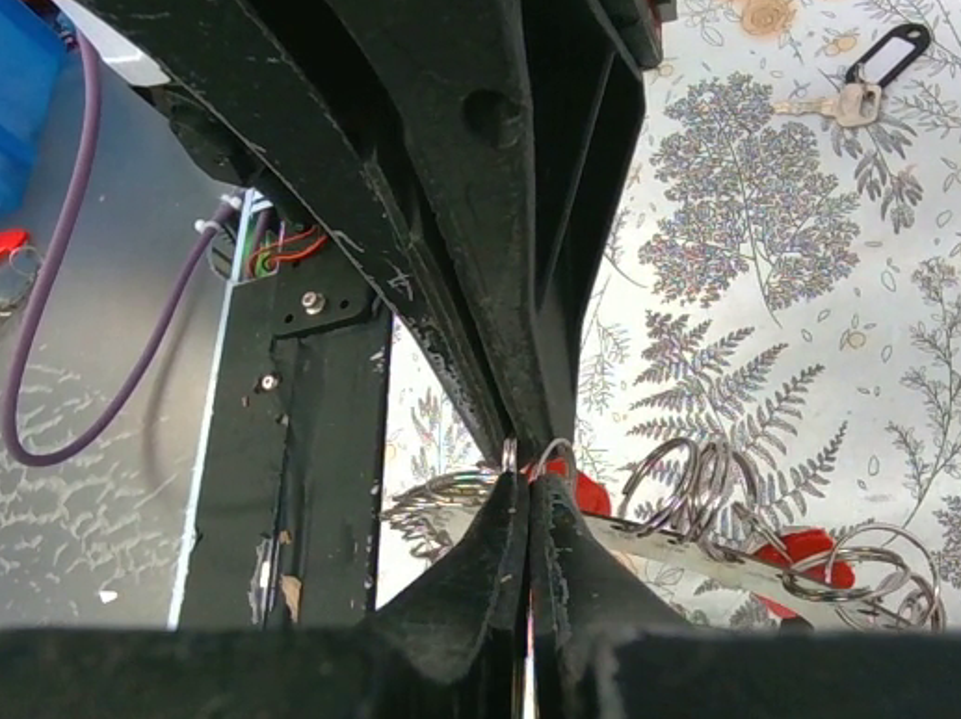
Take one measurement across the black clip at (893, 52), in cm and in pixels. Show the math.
True span ≈ 4.4 cm
Edges: (862, 82), (924, 24)
Span in pixels = √((924 - 862)² + (82 - 24)²) = 85 px
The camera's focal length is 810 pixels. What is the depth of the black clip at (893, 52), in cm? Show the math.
Distance = focal length · true span / span in pixels = 810 · 4.4 / 85 = 41.9 cm
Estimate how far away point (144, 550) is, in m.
0.467
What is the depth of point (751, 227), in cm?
40.0
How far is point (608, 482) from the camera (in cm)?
37.5
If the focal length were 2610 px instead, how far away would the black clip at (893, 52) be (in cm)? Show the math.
Distance = focal length · true span / span in pixels = 2610 · 4.4 / 85 = 135.1 cm
